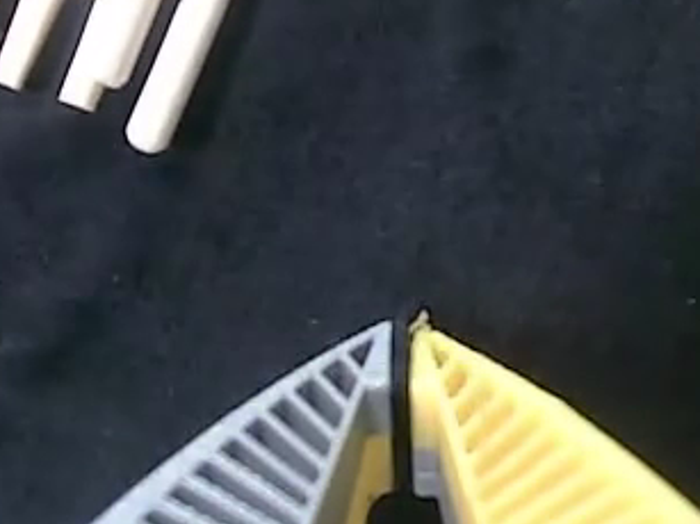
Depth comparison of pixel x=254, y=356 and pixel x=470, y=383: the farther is pixel x=254, y=356.
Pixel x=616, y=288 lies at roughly 14.7 centimeters from the camera.
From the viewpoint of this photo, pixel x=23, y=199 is 16.6 centimeters away.
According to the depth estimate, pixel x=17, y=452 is 16.8 centimeters from the camera.
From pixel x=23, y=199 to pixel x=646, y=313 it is 9.6 centimeters.
